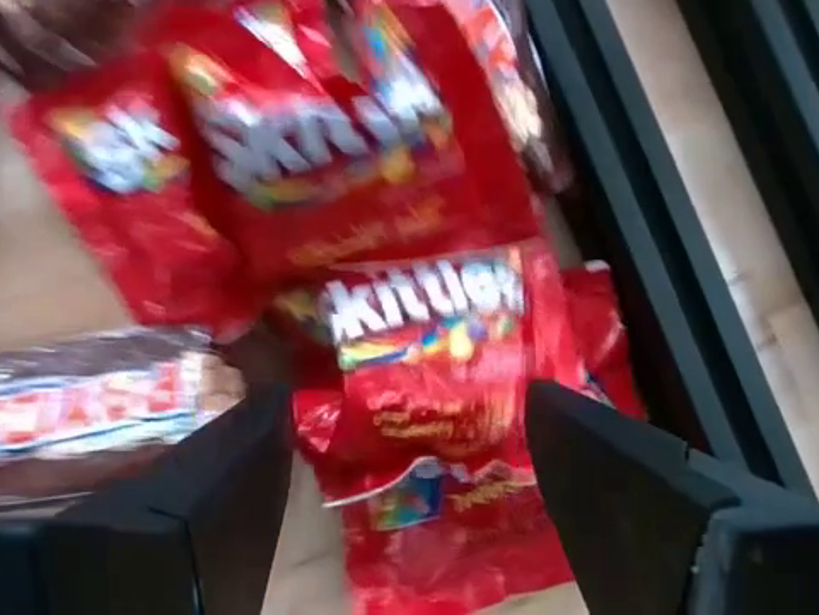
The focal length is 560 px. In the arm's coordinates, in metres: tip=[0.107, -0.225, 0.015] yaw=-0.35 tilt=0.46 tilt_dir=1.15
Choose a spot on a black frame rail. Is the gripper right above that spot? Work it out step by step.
Black frame rail: pixel (659, 255)
Going straight down, the gripper lands at: (417, 400)
Offset right in the image ≈ 0.057 m
Offset up in the image ≈ 0.033 m
Image right, in the arm's axes = (cos(yaw), sin(yaw)) = (cos(-0.35), sin(-0.35)) = (0.939, -0.343)
Image up, in the arm's axes = (-sin(yaw), cos(yaw)) = (0.343, 0.939)
Move = offset right × image right + offset up × image up = 0.057 × (0.939, -0.343) + 0.033 × (0.343, 0.939) = (0.065, 0.011) m
Goal = tip + move = (0.107, -0.225) + (0.065, 0.011) = (0.172, -0.214) m
Length of the move = √(0.065² + 0.011²) = 0.066 m
Lined up (within 0.02 m)? 0.066 ≥ 0.02, so no
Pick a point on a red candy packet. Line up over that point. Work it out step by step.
Red candy packet: pixel (103, 128)
Going straight down, the gripper lands at: (417, 400)
Offset right in the image ≈ -0.071 m
Offset up in the image ≈ 0.059 m
Image right, in the arm's axes = (cos(yaw), sin(yaw)) = (cos(-0.35), sin(-0.35)) = (0.939, -0.343)
Image up, in the arm's axes = (-sin(yaw), cos(yaw)) = (0.343, 0.939)
Move = offset right × image right + offset up × image up = -0.071 × (0.939, -0.343) + 0.059 × (0.343, 0.939) = (-0.046, 0.080) m
Goal = tip + move = (0.107, -0.225) + (-0.046, 0.080) = (0.061, -0.145) m
Length of the move = √((-0.046)² + 0.080²) = 0.092 m
Lined up before the move (within 0.02 m)? 0.092 ≥ 0.02, so no
